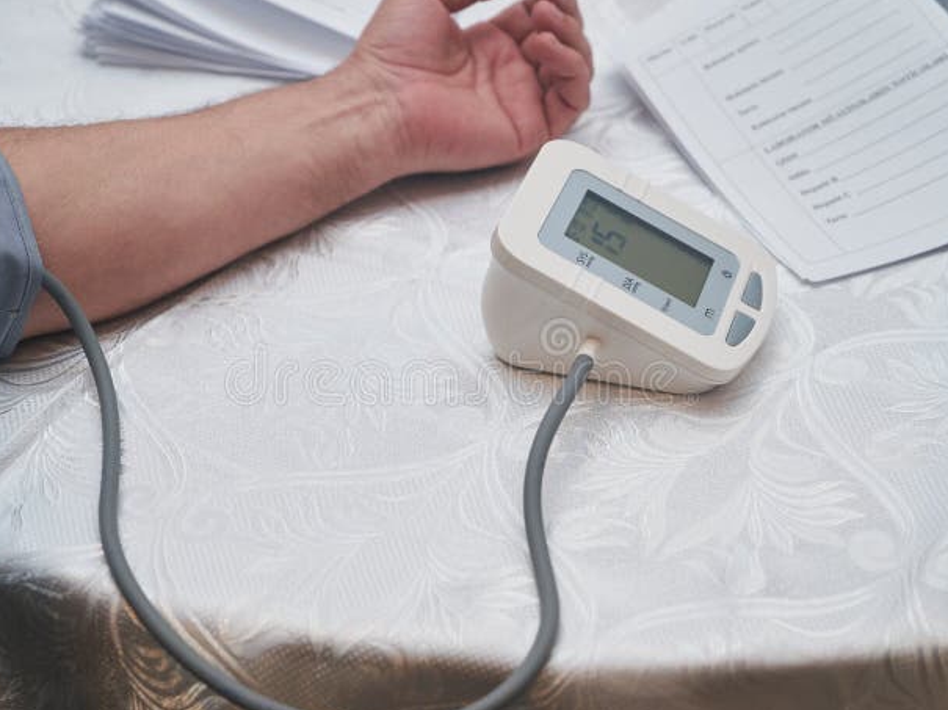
[INFO] camera-to-plastic casing of monitor distance: 0.68 meters
[INFO] true width of the plastic casing of monitor: 0.13 meters
[INFO] the lcd display screen length estimate: 0.07 meters
[INFO] the lcd display screen camera depth: 0.71 meters
